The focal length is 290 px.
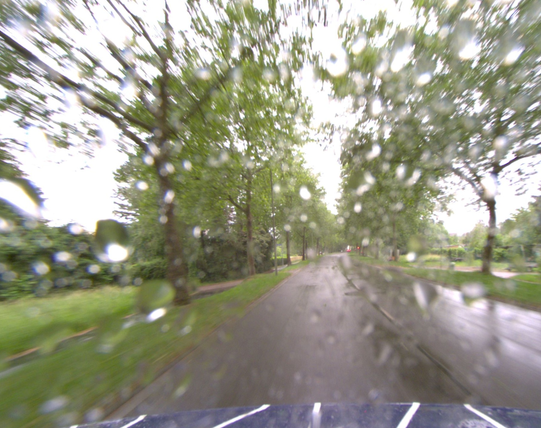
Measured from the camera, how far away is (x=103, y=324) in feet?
46.2

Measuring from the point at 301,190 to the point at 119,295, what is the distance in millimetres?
25455

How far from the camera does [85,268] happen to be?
24.4 m

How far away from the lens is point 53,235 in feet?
79.3

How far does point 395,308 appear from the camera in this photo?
7.95 meters

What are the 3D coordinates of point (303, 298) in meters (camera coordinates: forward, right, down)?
(10.64, 1.31, 3.18)

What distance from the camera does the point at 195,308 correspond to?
9118 millimetres

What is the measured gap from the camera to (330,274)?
73.1 feet

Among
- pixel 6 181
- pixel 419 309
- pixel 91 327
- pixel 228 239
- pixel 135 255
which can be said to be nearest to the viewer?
pixel 419 309

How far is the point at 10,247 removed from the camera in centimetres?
2118

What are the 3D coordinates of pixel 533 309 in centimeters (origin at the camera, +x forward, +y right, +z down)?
(627, 682, 241)

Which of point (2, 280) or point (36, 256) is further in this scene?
point (36, 256)

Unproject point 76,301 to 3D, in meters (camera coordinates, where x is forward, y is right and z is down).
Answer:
(18.76, -11.11, 5.26)

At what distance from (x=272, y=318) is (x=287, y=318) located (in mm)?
372

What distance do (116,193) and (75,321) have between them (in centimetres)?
3662

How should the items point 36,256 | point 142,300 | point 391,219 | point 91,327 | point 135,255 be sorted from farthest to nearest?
1. point 135,255
2. point 391,219
3. point 36,256
4. point 142,300
5. point 91,327

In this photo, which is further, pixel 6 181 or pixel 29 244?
pixel 29 244

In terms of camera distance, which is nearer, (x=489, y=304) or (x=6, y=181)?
(x=489, y=304)

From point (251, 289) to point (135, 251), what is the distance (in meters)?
28.6

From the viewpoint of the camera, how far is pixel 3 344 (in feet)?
35.0

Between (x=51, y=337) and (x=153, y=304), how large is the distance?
6942 mm

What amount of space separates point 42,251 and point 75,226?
3222mm

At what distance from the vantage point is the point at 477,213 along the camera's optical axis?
18.5 meters
